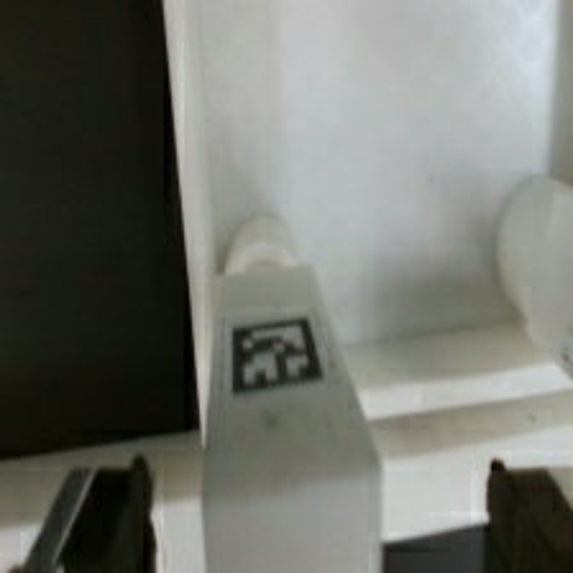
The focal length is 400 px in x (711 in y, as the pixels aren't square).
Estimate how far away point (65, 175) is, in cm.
16.0
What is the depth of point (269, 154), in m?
0.16
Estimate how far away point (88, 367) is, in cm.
17.3
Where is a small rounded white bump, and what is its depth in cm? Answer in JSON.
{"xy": [257, 249], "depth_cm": 14.6}
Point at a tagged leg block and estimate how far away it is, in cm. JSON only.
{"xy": [277, 384], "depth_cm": 9.0}
